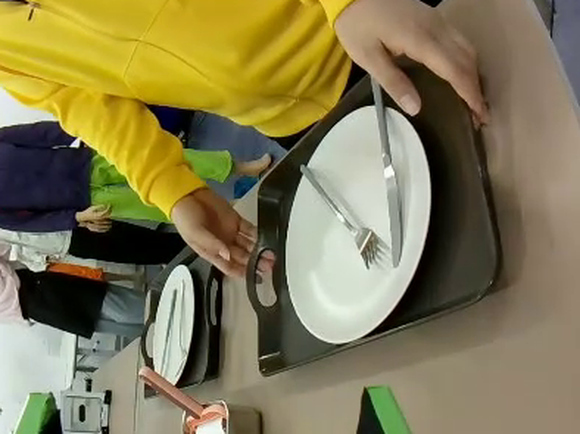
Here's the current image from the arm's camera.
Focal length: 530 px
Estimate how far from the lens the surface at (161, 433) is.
Close to 103.7 cm.

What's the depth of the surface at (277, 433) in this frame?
65.0 cm from the camera.

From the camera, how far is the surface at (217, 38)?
The depth is 67.8 cm.

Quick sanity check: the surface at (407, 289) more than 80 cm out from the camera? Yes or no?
No.

